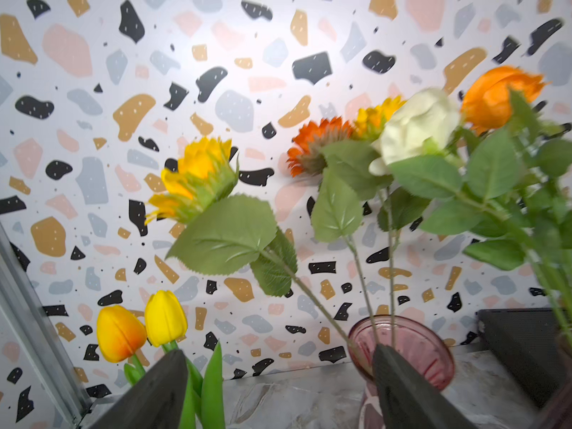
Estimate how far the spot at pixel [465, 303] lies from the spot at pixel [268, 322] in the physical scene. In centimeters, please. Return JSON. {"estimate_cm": 40.4}
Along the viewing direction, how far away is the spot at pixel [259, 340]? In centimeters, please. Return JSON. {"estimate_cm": 45.4}
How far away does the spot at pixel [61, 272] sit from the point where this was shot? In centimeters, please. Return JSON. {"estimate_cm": 36.7}
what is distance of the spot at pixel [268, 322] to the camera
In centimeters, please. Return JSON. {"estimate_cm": 44.7}
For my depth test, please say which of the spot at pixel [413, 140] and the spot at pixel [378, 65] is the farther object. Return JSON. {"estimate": "spot at pixel [378, 65]"}
